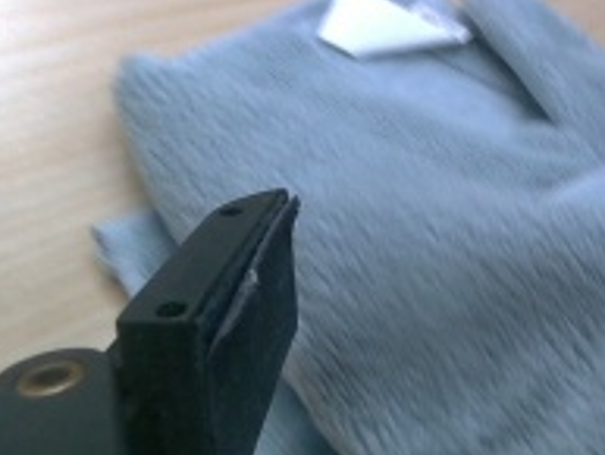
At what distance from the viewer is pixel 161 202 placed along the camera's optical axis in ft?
0.659

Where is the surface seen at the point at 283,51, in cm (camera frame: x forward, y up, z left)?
(25.6, 6.6, 0.6)

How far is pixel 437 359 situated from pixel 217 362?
0.089 metres

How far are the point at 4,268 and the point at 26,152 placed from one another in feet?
0.133

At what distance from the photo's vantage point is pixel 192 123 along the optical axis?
0.700ft

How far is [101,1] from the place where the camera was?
0.870 feet

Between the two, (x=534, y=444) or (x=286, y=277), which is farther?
(x=534, y=444)

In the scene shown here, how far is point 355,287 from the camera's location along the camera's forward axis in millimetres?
167

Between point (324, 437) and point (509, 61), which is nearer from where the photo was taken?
point (324, 437)

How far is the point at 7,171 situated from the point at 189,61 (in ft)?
0.215

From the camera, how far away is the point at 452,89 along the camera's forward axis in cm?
27.1

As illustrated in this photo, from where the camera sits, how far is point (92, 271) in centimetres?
19.0

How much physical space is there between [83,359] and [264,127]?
15.2 centimetres

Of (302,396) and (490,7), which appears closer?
(302,396)

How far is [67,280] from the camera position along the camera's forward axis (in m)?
0.186

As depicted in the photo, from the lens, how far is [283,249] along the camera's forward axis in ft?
0.319

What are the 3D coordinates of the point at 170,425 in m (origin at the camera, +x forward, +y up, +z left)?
(0.073, -0.020, 0.013)
